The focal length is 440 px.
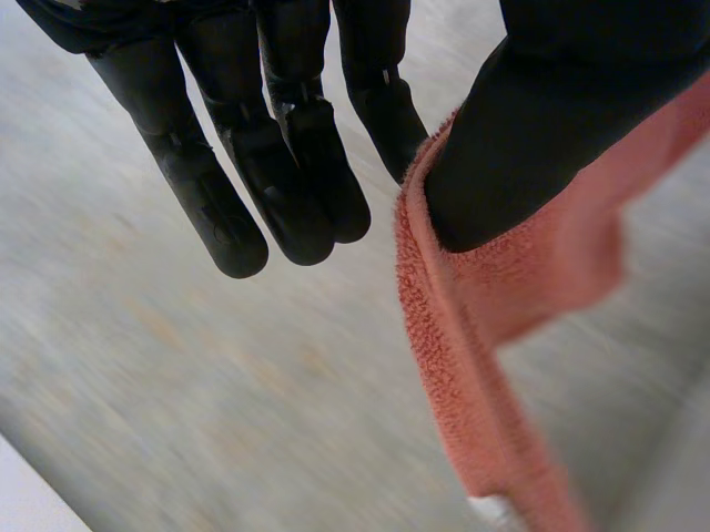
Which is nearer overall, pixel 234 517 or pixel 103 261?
pixel 234 517

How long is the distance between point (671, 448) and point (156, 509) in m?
0.625

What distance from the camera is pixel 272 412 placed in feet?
1.793

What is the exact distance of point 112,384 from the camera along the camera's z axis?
1.837 feet

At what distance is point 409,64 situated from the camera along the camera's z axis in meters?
0.669

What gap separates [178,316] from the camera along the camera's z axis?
580 millimetres

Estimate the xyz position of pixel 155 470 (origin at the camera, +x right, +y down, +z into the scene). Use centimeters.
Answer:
(-24.7, 24.8, 53.3)

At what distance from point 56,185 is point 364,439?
56.8cm

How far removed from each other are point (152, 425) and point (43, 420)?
0.465 ft

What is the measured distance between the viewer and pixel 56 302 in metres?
0.589

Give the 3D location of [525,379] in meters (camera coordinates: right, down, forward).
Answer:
(0.214, 0.139, 0.548)

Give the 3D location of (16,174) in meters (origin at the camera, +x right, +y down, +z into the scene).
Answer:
(-0.503, -0.141, 0.638)

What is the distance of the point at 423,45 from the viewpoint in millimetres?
677

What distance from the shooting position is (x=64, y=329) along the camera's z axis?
0.579 m

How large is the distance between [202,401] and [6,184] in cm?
44.1

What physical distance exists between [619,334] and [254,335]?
1.555ft

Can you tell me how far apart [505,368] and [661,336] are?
20.9 cm

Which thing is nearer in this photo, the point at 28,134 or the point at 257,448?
the point at 257,448

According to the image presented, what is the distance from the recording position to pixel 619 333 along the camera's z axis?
0.560 m

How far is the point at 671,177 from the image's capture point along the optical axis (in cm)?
61.1
